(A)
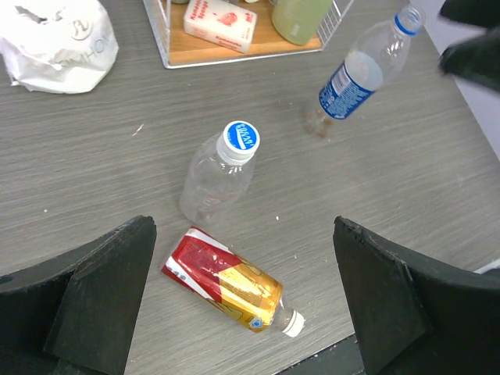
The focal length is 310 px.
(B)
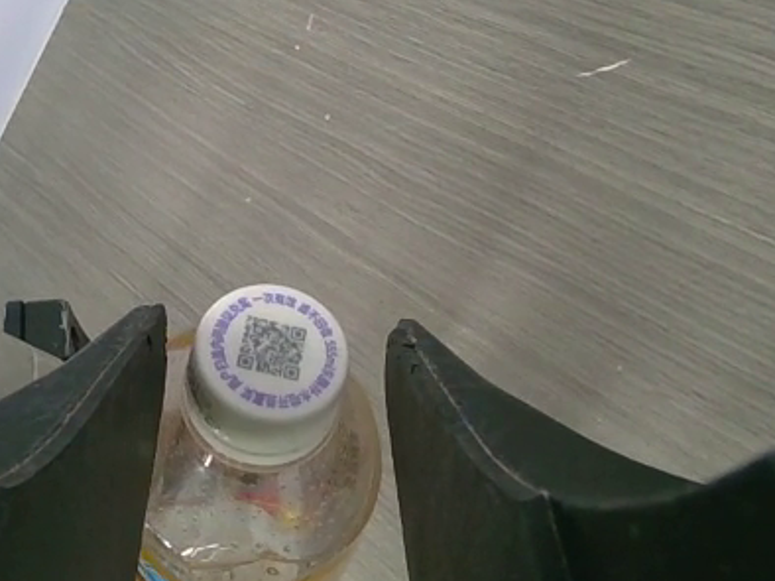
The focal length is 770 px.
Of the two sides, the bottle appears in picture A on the right.
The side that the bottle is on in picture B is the left.
